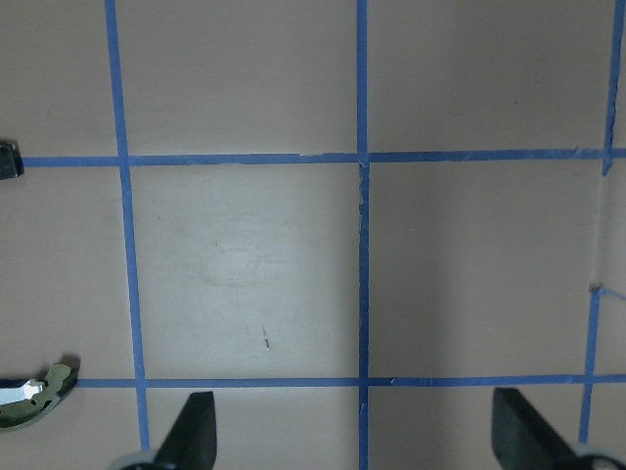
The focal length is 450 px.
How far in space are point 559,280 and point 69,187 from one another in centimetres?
51.1

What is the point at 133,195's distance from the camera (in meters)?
0.461

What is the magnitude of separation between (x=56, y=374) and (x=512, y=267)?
1.596 ft

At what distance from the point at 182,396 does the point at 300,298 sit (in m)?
0.170

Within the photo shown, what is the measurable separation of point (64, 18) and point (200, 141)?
0.172 m

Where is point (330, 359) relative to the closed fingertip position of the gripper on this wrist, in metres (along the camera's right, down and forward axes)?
(0.003, 0.074, 0.326)

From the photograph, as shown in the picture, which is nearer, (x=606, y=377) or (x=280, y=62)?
(x=280, y=62)

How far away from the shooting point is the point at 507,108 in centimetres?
44.4

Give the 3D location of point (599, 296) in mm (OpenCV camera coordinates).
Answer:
(295, 62, 472)

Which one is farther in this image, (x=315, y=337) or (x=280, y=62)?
(x=315, y=337)

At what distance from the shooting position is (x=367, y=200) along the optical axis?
459mm

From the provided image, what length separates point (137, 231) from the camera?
1.531 feet

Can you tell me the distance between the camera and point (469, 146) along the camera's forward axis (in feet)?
1.476

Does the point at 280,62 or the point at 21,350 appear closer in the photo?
the point at 280,62

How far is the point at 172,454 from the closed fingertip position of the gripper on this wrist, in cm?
6.9

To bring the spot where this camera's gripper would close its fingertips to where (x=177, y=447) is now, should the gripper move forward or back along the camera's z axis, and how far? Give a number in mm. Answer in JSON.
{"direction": "back", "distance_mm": 48}

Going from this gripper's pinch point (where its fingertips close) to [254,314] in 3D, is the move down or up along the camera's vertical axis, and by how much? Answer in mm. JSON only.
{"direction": "down", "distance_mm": 25}

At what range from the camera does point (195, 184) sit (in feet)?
1.504

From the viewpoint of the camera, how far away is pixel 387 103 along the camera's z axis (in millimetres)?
444

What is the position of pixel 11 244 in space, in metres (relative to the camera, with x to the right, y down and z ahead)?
(-0.316, 0.008, 0.469)

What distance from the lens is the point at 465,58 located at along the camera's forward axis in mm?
437

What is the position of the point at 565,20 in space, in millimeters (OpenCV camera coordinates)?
(238, -206, 430)

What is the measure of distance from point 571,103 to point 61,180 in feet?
1.684

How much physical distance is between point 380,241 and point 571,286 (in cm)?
20.5

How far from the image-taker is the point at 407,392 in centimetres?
49.2
